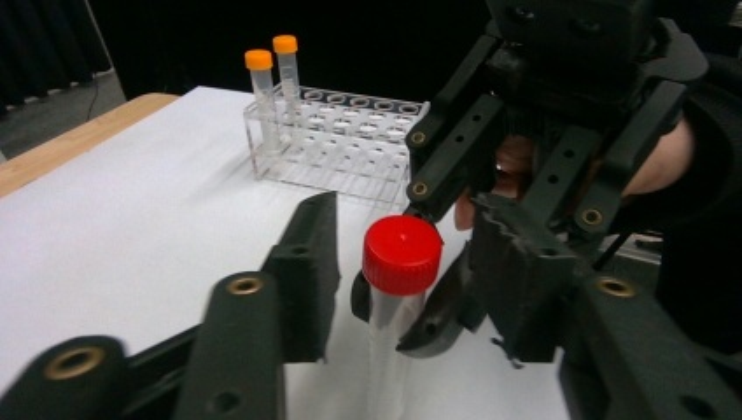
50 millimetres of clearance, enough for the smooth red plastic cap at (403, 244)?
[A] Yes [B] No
A
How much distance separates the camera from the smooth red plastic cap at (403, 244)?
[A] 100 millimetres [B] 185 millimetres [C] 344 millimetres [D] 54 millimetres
A
